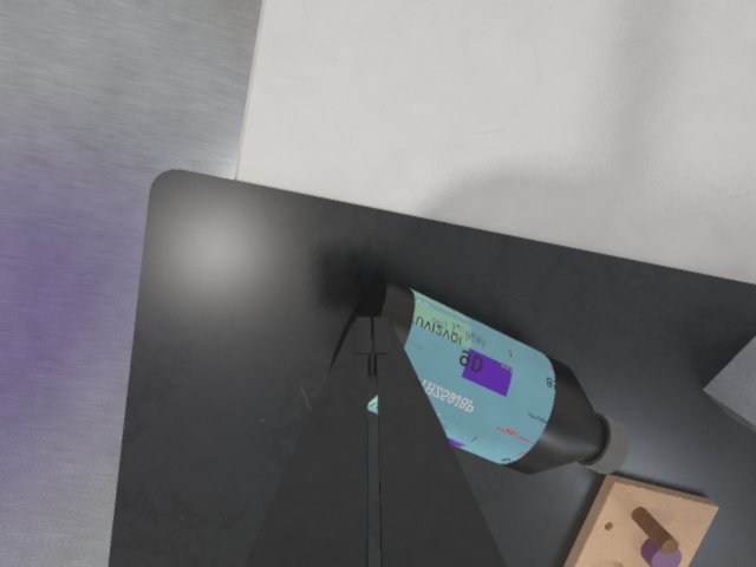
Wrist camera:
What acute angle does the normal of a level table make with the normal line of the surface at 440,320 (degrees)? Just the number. 59
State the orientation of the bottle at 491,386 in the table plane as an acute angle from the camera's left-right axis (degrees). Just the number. 28
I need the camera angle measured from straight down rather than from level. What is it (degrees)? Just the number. 16
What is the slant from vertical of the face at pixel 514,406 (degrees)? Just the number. 76
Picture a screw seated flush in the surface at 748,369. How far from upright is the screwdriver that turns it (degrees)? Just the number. 67
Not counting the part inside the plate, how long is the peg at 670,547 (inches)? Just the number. 1.1
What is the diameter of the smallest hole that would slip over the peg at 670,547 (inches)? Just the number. 0.4
